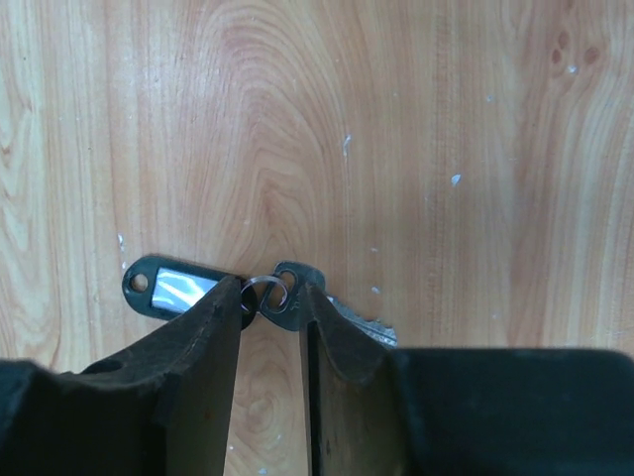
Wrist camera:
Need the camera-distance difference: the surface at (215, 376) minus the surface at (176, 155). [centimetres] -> -4.4 cm
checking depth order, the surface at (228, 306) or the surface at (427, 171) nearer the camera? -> the surface at (228, 306)
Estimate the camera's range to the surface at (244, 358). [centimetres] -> 15.9 cm
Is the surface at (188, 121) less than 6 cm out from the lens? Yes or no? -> no
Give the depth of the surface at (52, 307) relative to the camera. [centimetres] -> 15.1 cm
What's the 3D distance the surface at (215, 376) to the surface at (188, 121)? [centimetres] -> 8.6 cm
